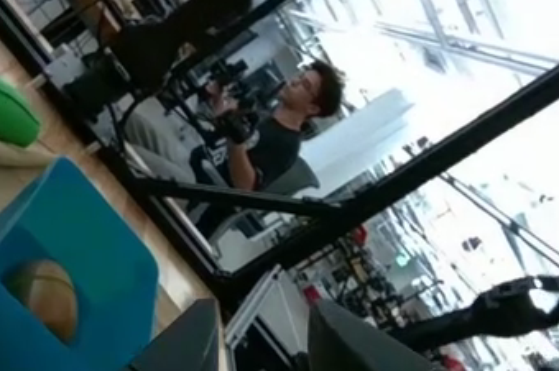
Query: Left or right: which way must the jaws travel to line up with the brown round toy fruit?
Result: left
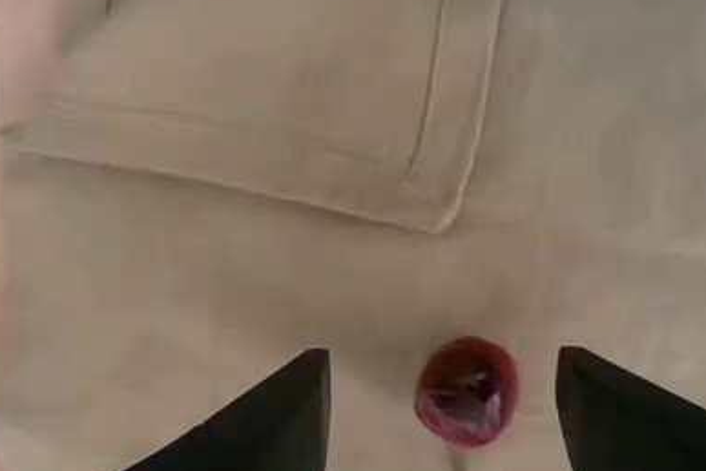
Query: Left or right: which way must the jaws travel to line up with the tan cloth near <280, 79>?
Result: left
